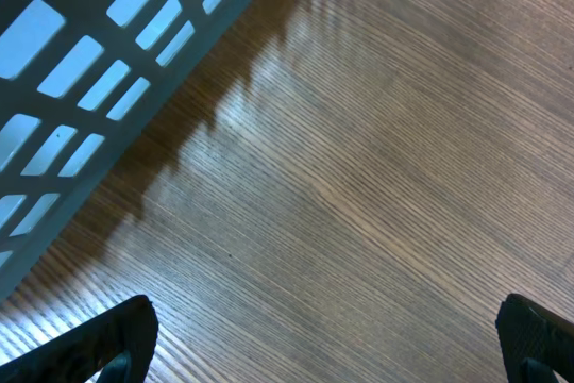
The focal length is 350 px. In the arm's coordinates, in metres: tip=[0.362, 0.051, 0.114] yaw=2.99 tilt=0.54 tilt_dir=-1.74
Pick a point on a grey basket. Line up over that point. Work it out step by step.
Grey basket: pixel (93, 59)
Spot straight below the gripper: (325, 263)
Gap right in the image ~ -0.096 m
Gap up in the image ~ 0.091 m
Image right, in the arm's axes = (cos(yaw), sin(yaw)) = (cos(2.99), sin(2.99)) = (-0.989, 0.151)
Image up, in the arm's axes = (-sin(yaw), cos(yaw)) = (-0.151, -0.989)
Move = gap right * image right + gap up * image up = -0.096 * (-0.989, 0.151) + 0.091 * (-0.151, -0.989) = (0.081, -0.104) m
Goal = tip + move = (0.362, 0.051) + (0.081, -0.104) = (0.443, -0.053) m
Length of the move = sqrt(0.081**2 + (-0.104)**2) = 0.132 m
Lined up before moving (within 0.02 m)? 0.132 >= 0.02, so no
